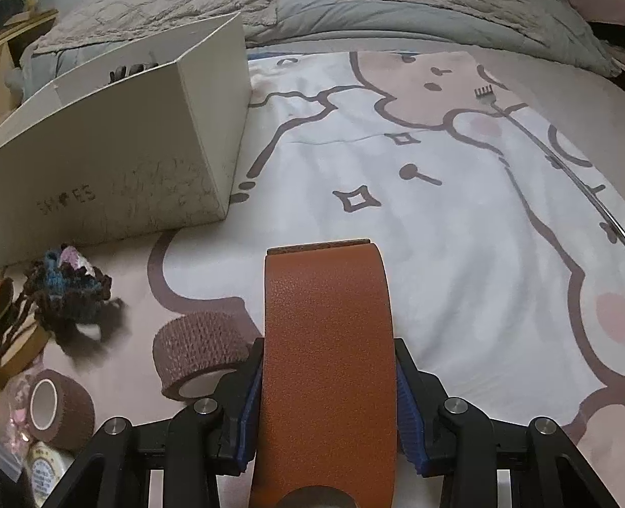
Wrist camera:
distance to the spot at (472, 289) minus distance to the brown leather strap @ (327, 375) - 7.0 centimetres.
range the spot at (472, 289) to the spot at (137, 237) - 23.4 centimetres.
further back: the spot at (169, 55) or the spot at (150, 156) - The spot at (169, 55).
